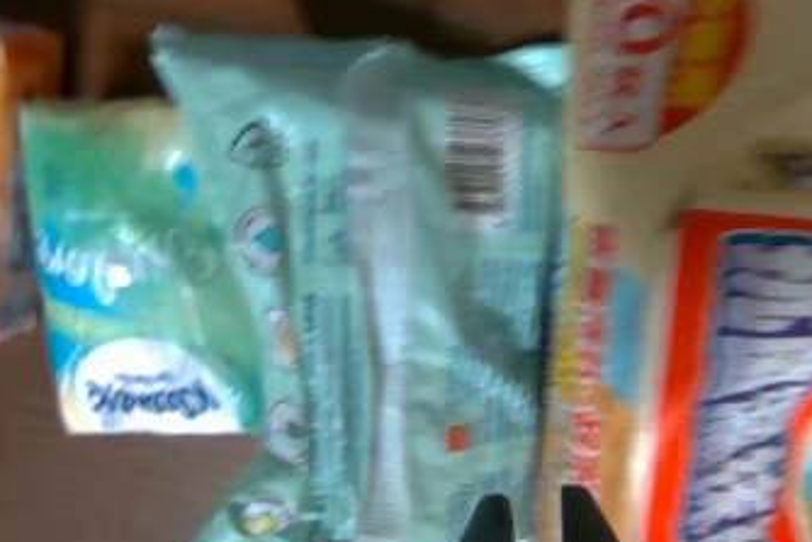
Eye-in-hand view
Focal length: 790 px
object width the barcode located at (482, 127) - 1.4 cm.
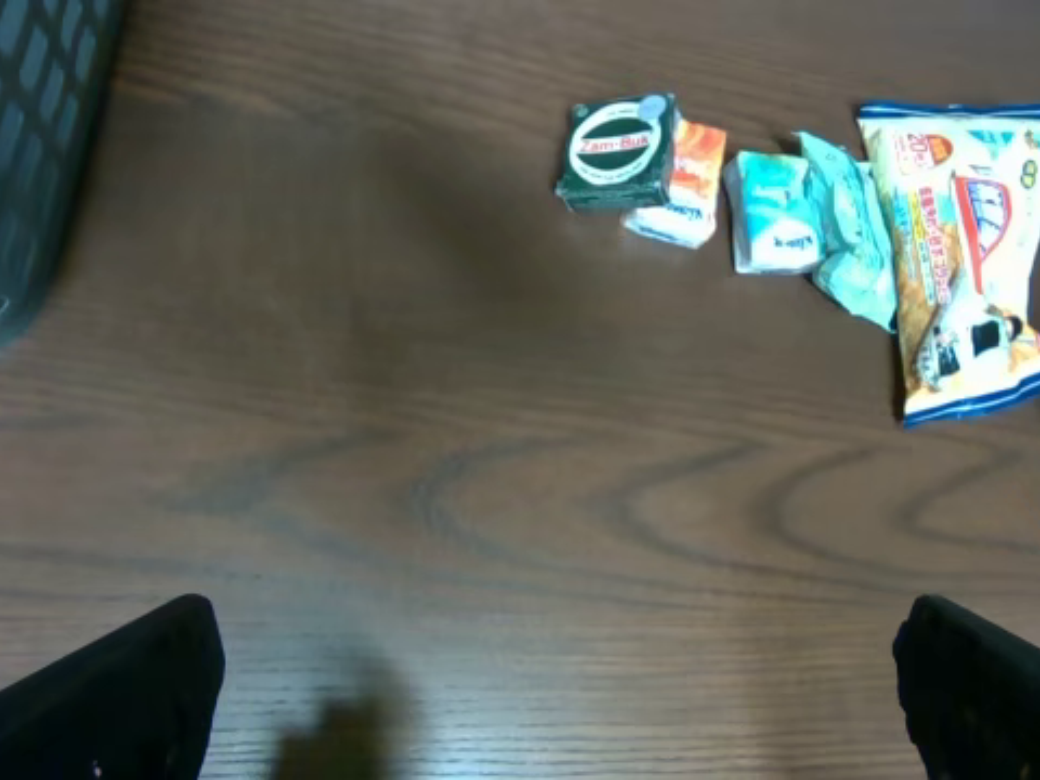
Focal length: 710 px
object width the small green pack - 6.4 cm.
